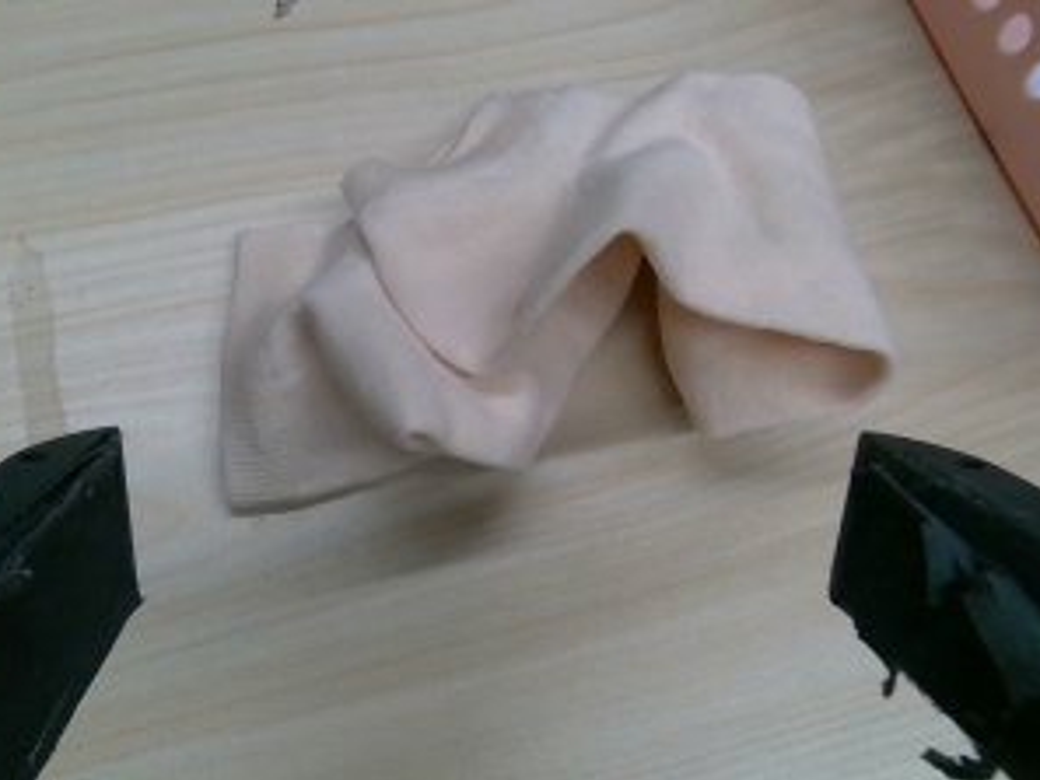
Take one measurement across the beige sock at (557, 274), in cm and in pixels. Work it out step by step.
Real size ≈ 14.7 cm
Edges: (230, 329), (842, 228)
Size in pixels = sqrt((842 - 230)^2 + (329 - 228)^2) = 620 px
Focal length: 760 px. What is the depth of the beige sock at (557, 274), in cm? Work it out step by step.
Depth = focal length * real size / size in pixels = 760 * 14.7 / 620 = 18.0 cm
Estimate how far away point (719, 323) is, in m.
0.171
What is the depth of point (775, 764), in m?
0.164
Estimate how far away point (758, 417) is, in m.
0.176
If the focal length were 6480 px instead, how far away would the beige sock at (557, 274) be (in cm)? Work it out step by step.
Depth = focal length * real size / size in pixels = 6480 * 14.7 / 620 = 153.6 cm
